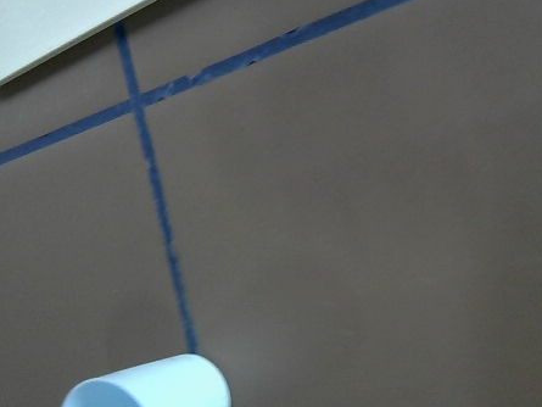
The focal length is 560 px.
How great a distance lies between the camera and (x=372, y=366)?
332 mm

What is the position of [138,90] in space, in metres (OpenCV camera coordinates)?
(-0.094, -0.080, 0.402)

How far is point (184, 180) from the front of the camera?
15.26 inches

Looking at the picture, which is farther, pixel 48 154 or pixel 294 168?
pixel 48 154

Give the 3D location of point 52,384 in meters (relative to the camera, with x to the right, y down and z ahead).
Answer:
(-0.173, 0.144, 0.458)

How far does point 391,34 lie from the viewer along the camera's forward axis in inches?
12.42

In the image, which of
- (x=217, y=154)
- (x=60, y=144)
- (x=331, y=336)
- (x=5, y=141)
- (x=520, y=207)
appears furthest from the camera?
(x=5, y=141)

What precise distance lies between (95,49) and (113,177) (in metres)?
0.10

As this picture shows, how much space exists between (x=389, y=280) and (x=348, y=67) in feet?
0.42

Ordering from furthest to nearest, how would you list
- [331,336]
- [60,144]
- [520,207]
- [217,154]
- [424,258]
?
[60,144], [217,154], [331,336], [424,258], [520,207]

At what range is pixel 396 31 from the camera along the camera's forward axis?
31.4cm

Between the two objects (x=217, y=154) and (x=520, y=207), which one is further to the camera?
(x=217, y=154)

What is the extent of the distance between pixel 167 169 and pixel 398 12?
0.18 meters

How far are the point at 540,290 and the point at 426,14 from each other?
0.16 m

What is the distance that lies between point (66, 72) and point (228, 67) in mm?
145

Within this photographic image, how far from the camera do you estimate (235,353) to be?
1.233 feet

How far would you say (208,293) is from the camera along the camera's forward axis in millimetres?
383

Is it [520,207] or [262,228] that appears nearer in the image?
[520,207]

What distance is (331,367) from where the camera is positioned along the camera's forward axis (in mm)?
344

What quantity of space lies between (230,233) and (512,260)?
0.569ft

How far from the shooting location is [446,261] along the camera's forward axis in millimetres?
309

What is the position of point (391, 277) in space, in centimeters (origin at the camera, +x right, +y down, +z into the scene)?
(7.0, 4.3, 32.4)

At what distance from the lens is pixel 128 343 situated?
41.9 cm
